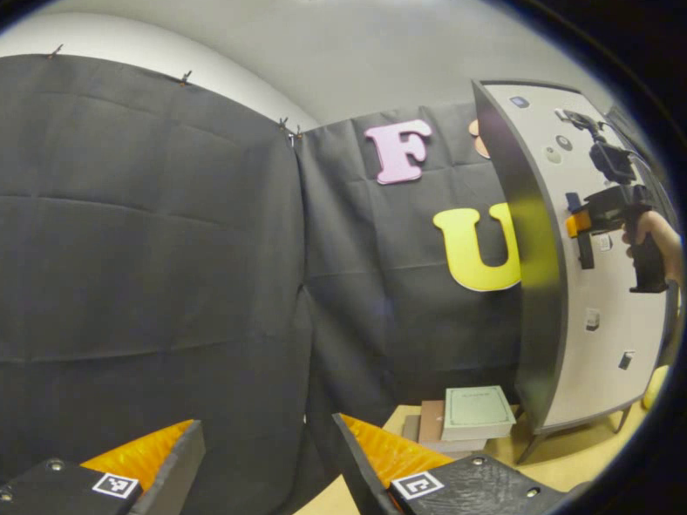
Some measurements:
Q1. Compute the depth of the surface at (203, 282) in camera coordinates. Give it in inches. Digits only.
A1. 26.9

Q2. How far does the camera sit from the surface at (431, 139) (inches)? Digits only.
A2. 42.9

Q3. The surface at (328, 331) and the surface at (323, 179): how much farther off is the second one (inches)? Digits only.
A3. 6.4

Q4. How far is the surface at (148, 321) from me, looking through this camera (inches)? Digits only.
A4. 20.0

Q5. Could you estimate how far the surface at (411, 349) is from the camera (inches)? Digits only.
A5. 37.2

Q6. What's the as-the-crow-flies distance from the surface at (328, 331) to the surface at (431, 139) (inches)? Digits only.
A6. 40.3

